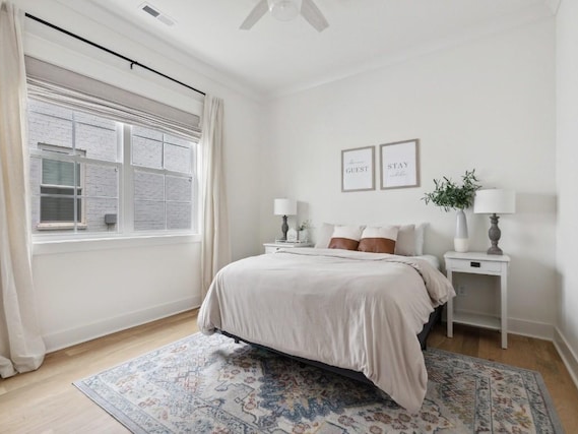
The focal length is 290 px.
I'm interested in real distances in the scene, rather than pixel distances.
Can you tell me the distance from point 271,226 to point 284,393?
2793mm

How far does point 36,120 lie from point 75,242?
1037mm

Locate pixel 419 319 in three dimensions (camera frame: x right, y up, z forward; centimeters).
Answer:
(80, -63, 180)

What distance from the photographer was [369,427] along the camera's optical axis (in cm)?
148

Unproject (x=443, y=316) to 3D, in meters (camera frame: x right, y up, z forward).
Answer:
(1.57, -1.01, 2.95)

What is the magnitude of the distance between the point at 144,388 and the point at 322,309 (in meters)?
1.23

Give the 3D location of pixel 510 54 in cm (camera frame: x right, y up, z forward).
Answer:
(209, 153, 273)

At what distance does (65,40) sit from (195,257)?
2359mm

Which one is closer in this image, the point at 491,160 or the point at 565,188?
the point at 565,188

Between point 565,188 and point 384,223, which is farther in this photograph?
point 384,223

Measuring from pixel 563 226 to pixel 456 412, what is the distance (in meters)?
1.78

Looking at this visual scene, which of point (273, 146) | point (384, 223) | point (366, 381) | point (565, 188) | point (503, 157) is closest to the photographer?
point (366, 381)

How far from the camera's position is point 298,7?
214cm

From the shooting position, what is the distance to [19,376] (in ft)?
6.65

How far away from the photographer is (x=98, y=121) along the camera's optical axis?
9.13 ft

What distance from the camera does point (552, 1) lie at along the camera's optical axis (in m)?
2.46

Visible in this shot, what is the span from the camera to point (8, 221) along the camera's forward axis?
6.86 feet

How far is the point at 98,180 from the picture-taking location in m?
2.79

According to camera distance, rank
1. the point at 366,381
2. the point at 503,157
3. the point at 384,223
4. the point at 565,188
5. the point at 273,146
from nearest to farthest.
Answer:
the point at 366,381 → the point at 565,188 → the point at 503,157 → the point at 384,223 → the point at 273,146

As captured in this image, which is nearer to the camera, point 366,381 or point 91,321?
point 366,381

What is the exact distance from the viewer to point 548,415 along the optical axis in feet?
5.09

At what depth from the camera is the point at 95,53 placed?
2.62 metres

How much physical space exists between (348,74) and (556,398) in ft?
11.7
